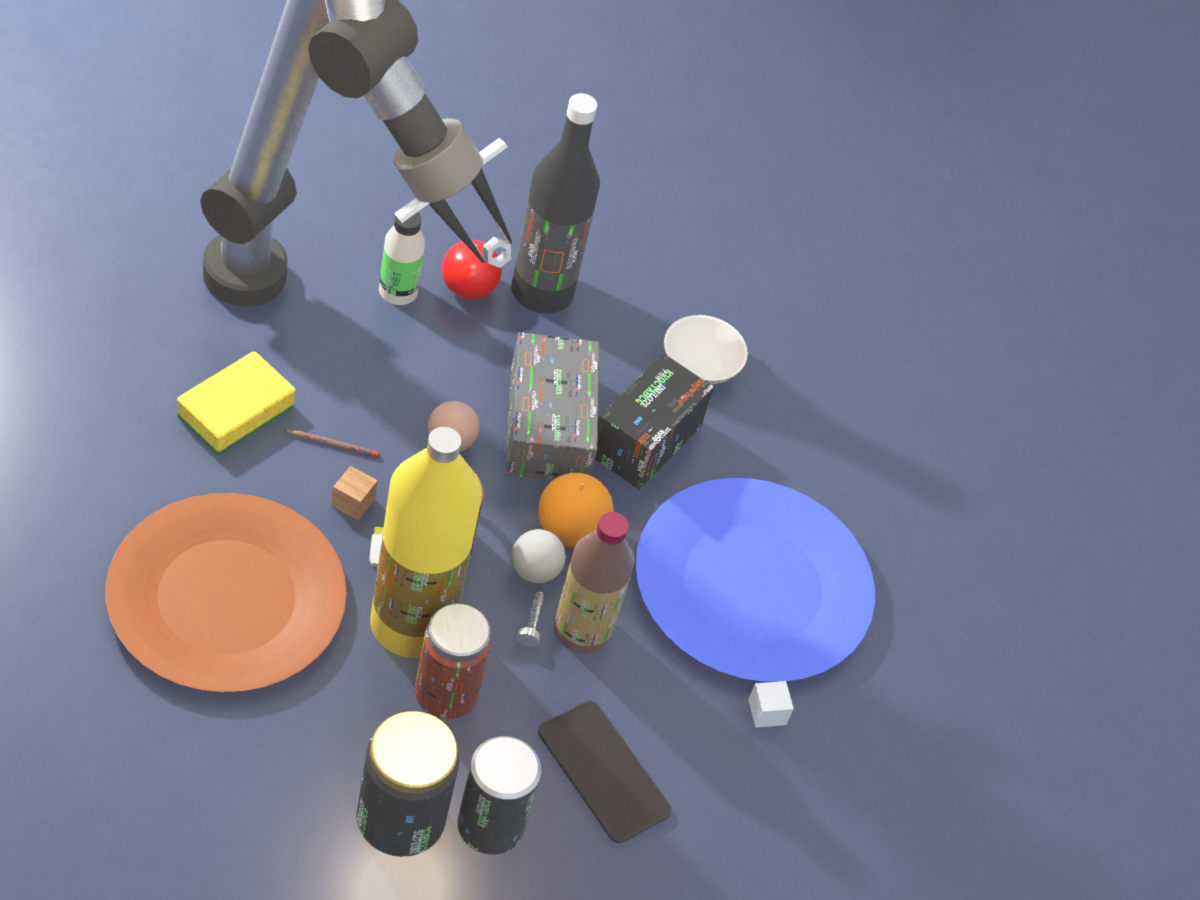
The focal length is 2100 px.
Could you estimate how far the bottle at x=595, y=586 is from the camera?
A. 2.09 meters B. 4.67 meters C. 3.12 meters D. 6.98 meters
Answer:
A.
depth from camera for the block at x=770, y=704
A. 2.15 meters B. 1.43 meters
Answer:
A.
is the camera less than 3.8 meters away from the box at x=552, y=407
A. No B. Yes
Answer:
B.
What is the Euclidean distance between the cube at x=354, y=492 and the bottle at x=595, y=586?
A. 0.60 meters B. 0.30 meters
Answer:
B.
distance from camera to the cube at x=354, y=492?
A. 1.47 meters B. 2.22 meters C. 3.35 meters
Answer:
B.
